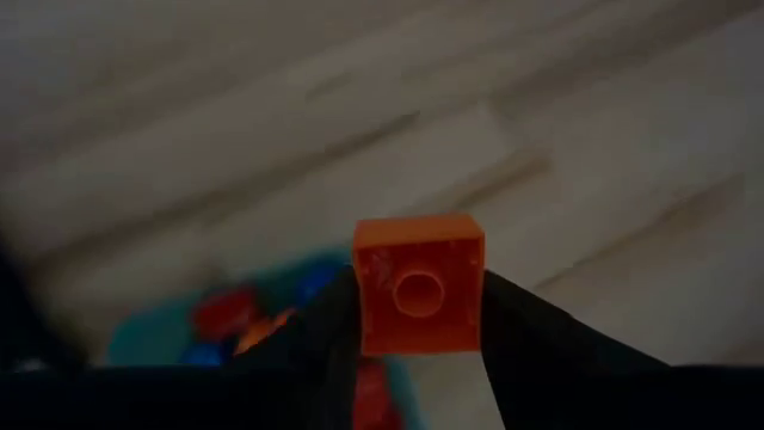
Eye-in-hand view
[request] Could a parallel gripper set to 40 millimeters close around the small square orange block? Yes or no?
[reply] yes
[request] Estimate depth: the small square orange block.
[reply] 91 millimeters from the camera.
